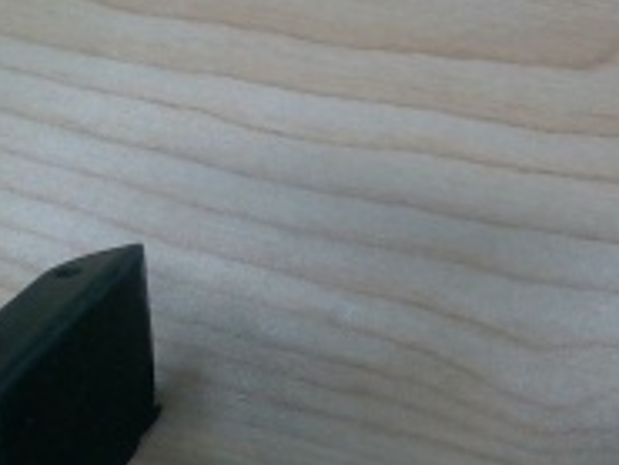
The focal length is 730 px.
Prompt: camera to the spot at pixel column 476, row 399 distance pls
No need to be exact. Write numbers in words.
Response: Ten centimetres.

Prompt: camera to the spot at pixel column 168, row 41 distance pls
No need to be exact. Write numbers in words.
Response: Fourteen centimetres.

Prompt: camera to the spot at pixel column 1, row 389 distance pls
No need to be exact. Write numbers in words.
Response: Six centimetres.

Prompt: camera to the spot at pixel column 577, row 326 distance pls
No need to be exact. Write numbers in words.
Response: Ten centimetres.

